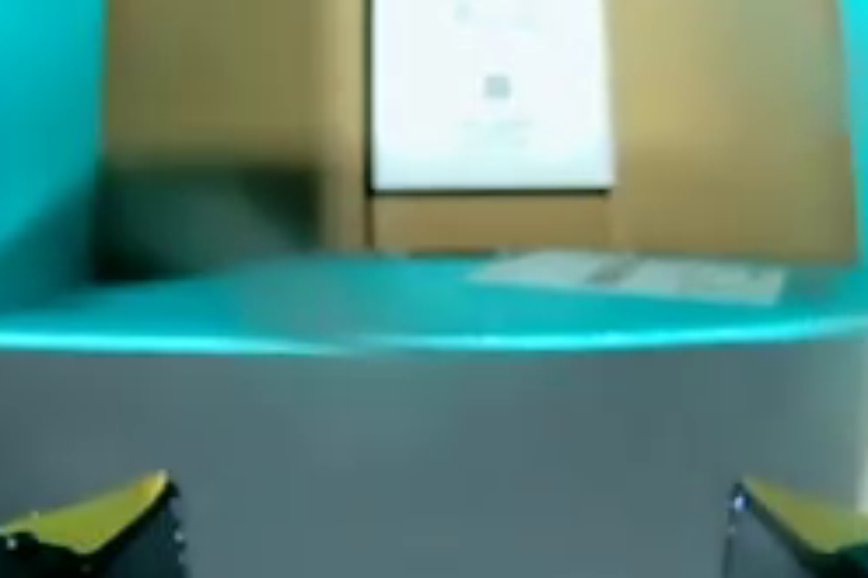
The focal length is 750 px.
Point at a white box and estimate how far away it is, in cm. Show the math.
Pixel: (495, 96)
Edge pixels: (372, 29), (603, 29)
Apparent span = 603 - 372 = 231 px
Physical span ≈ 11.2 cm
Distance = focal length × physical span / apparent span = 750 × 11.2 / 231 = 36.4 cm
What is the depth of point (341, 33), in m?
0.35
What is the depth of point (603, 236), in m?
0.35
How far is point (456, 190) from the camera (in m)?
0.35
